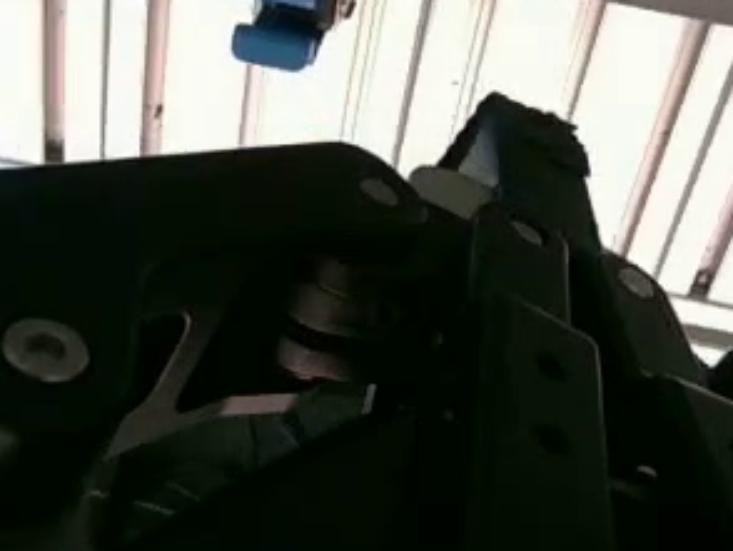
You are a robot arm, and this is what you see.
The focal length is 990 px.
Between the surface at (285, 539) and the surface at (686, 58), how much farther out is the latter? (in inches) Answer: 11.2
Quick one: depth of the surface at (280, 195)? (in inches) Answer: 4.3
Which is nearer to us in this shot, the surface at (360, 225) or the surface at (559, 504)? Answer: surface at (559, 504)
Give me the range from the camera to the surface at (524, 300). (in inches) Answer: 4.4
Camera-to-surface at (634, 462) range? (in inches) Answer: 4.2
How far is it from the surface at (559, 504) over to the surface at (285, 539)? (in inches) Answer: 0.9
